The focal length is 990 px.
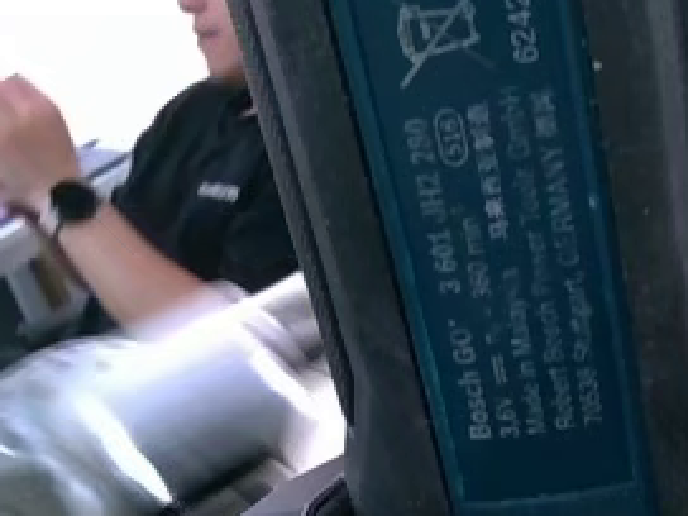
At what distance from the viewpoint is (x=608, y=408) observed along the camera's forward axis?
66 mm

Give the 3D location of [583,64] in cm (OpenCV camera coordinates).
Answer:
(1.5, -1.2, 6.2)

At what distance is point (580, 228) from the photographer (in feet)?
0.21

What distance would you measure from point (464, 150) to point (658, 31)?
0.046 ft

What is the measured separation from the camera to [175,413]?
24.1 centimetres

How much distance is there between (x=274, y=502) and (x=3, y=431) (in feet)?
0.61

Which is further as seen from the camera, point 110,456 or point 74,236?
point 74,236

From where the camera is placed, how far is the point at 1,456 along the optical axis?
25.0 cm

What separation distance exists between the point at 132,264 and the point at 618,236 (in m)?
0.93

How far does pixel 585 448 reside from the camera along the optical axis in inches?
2.64

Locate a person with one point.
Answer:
[185, 153]

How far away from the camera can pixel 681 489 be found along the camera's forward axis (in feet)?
0.22

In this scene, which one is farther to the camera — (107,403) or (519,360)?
(107,403)

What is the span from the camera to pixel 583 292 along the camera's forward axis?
0.06m

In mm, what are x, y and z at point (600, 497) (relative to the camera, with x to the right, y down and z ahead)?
(18, 17, 68)

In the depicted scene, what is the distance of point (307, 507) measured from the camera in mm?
81
